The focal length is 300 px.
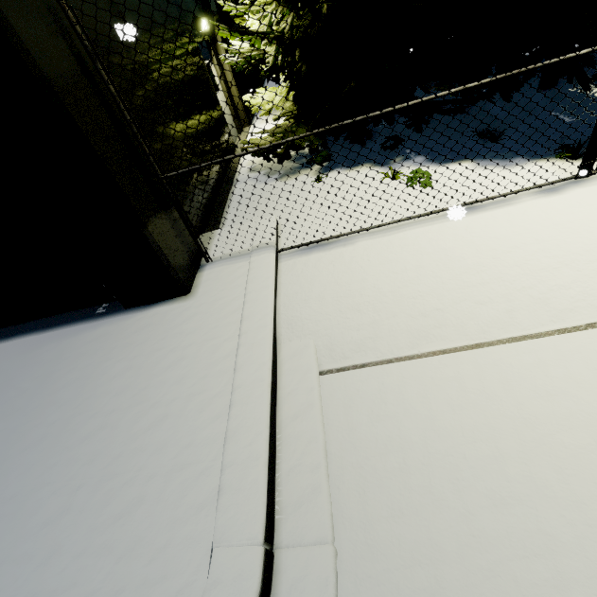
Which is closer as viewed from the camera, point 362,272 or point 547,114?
point 362,272

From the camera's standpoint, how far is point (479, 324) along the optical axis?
2.87 m

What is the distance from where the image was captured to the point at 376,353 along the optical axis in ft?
9.74

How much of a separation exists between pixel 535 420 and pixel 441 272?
64.2 inches

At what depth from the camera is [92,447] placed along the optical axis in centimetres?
267

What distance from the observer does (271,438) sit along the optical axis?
95.1 inches

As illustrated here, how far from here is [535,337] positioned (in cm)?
269

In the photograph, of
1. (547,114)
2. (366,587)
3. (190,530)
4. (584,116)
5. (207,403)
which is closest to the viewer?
(366,587)

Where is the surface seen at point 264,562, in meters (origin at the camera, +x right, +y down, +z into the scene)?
(-0.21, 1.59, 1.83)

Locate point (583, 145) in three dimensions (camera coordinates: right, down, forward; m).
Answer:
(3.97, -2.14, 4.23)

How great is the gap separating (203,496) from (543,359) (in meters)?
2.86

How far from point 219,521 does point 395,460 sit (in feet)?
4.23

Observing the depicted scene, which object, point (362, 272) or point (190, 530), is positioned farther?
point (362, 272)

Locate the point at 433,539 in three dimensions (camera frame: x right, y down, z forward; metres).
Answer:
(0.84, 1.50, 1.88)

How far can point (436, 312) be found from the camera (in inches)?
120

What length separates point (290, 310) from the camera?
11.4 feet

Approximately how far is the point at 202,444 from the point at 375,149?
6.34m

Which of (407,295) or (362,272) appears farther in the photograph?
(362,272)

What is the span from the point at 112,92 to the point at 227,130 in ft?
19.8

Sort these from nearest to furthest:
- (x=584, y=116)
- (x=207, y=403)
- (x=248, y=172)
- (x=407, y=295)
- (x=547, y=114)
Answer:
(x=207, y=403) → (x=407, y=295) → (x=584, y=116) → (x=547, y=114) → (x=248, y=172)

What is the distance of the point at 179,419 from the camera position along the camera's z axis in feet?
8.69

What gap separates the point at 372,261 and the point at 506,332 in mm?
1593

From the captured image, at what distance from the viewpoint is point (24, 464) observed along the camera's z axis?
2.73 meters
